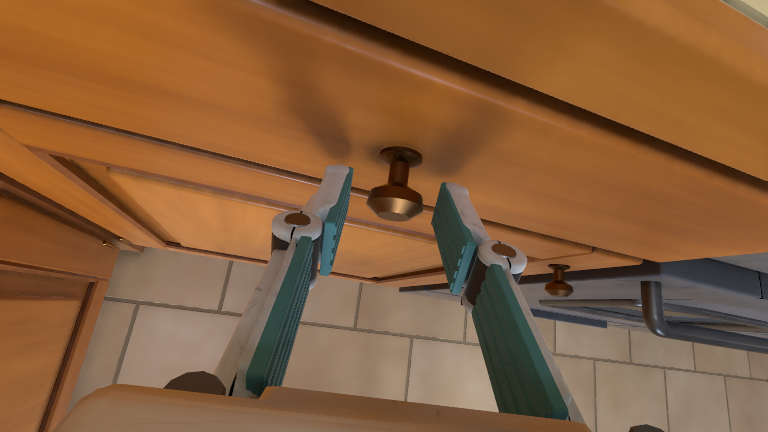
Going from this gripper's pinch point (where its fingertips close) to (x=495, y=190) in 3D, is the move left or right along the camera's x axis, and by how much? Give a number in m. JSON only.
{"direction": "right", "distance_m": 0.060}

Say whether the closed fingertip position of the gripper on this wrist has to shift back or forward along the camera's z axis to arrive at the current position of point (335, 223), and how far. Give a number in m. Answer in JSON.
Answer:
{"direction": "back", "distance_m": 0.040}

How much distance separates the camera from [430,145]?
0.564 ft

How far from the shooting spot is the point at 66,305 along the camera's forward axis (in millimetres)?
551

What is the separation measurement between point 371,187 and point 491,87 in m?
0.118

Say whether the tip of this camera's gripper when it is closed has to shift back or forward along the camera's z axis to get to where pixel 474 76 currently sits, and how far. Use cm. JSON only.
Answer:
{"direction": "back", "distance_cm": 4.3}

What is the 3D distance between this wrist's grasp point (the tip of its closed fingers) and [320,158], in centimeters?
5.8

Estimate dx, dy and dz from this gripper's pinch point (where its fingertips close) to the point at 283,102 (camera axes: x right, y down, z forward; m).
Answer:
(-0.046, -0.045, -0.020)

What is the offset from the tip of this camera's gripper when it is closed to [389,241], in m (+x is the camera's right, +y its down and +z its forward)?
(0.001, 0.029, 0.225)

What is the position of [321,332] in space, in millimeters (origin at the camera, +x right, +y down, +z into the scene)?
(-156, 290, 924)

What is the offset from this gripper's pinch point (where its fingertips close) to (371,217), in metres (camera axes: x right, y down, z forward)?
(-0.015, 0.003, 0.134)

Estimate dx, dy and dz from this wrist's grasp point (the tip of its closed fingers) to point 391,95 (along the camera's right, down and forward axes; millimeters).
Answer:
(-2, -43, -34)

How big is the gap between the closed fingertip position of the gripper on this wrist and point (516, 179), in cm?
7.2

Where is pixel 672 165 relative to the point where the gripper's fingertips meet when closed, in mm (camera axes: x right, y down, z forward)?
(122, -21, -10)

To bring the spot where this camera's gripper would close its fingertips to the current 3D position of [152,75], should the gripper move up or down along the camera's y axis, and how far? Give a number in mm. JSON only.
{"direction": "up", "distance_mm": 54}

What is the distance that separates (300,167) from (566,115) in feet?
0.468

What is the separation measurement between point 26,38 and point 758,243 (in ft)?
1.310

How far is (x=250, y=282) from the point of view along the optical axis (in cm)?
89.1

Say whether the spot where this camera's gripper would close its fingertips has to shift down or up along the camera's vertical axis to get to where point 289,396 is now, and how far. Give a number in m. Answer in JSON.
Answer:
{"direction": "down", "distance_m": 0.029}

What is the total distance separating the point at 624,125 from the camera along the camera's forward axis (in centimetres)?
15.3
